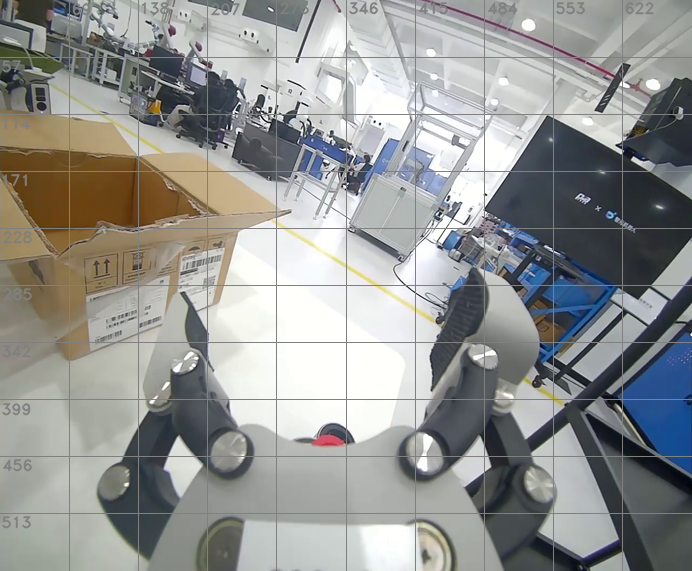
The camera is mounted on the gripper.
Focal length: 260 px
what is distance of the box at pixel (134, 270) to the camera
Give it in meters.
0.315 metres
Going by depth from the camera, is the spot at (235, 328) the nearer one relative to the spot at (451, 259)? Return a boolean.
True
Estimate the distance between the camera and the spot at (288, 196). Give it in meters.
3.824 metres
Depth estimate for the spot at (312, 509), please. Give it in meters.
0.047 metres
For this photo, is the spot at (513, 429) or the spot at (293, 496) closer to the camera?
The spot at (293, 496)
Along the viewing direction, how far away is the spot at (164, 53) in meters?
3.594 metres
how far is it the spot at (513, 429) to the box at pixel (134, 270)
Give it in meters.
0.386 metres
